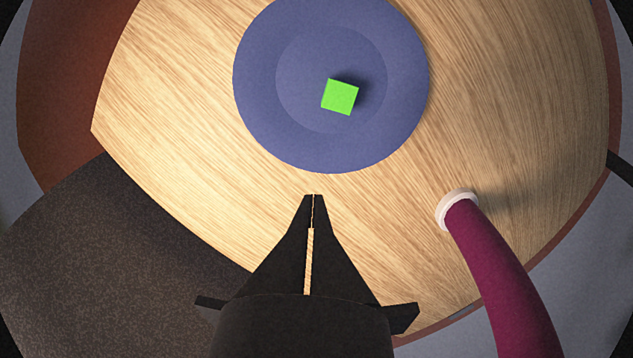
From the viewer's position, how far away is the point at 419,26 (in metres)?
0.20

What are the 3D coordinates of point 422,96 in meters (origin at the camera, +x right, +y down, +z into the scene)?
(0.135, -0.105, 0.236)

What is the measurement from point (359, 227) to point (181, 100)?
13.99 inches

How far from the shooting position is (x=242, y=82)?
9.21 inches

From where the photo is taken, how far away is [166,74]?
0.23 meters

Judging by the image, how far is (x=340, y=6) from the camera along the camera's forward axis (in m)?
0.19

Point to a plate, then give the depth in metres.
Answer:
(300, 71), 0.240 metres

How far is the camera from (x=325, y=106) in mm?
228

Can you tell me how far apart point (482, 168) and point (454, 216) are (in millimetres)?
106

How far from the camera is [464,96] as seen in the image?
246mm

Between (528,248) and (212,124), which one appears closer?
(212,124)

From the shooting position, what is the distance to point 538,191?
1.065 ft

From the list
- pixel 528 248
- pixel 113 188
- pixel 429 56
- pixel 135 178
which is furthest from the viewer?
pixel 528 248

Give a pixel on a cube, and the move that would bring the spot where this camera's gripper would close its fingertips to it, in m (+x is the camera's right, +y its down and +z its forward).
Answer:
[339,96], offset (0.027, -0.104, 0.061)

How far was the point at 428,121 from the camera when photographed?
0.881 ft

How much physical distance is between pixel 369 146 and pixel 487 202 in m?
0.30

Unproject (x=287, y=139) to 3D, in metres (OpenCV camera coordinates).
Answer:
(-0.039, -0.051, 0.275)

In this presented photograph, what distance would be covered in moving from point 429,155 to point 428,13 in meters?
0.21

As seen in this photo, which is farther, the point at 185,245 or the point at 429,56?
the point at 185,245
